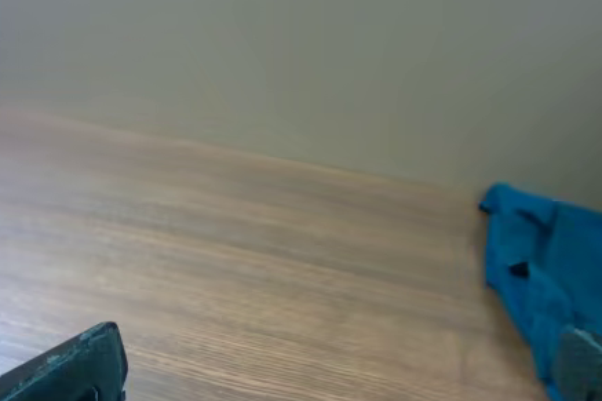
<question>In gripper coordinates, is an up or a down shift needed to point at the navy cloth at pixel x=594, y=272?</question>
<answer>Down.</answer>
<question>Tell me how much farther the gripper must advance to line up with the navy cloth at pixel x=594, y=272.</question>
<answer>About 28.2 cm.</answer>
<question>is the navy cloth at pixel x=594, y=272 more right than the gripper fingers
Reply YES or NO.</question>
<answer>YES.</answer>
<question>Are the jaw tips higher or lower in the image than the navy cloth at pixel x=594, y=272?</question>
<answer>Lower.</answer>
